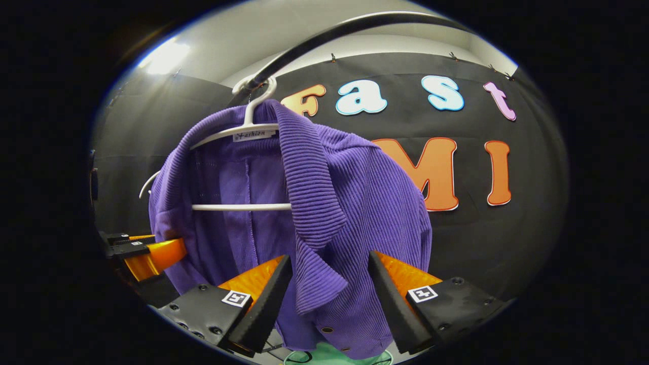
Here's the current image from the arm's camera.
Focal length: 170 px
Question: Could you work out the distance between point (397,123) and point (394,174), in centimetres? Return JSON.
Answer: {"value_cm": 56.4}

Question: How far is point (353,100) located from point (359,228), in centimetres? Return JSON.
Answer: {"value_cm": 75.3}

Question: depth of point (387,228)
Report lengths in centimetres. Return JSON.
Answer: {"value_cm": 16.6}

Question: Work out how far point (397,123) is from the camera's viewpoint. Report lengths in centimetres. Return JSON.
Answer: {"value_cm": 59.7}

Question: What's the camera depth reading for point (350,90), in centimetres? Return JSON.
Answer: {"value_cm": 69.4}

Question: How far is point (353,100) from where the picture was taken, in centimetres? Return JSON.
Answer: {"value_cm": 68.7}

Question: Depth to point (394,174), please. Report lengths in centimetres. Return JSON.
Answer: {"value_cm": 17.1}

